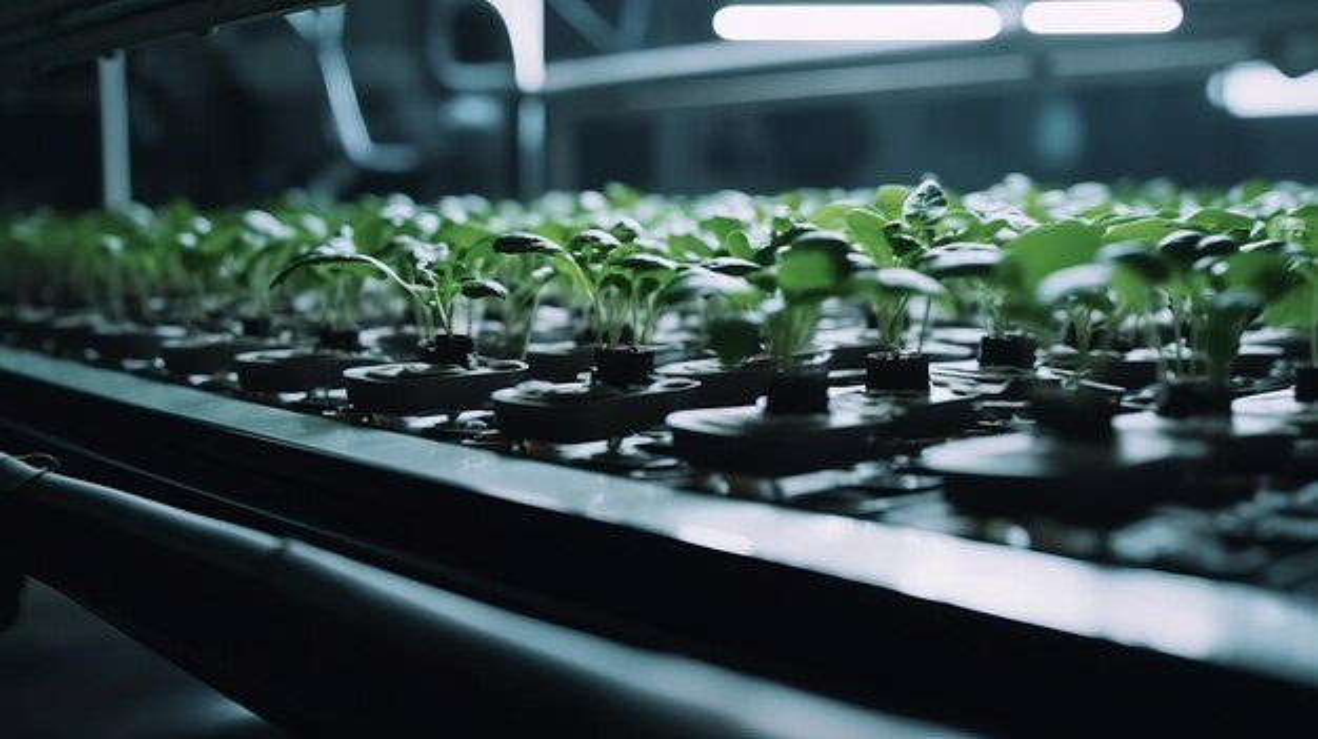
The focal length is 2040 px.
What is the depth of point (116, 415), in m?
1.743
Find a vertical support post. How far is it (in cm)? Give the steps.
Pixel: (114, 131)
Edge pixels: (114, 51), (116, 207)
Span in pixels = √((116 − 114)² + (207 − 51)²) = 156 px
Real span ≈ 25.0 cm
Distance = focal length × real span / span in pixels = 2040 × 25.0 / 156 = 326.9 cm
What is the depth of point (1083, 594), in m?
1.266
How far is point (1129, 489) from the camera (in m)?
1.330
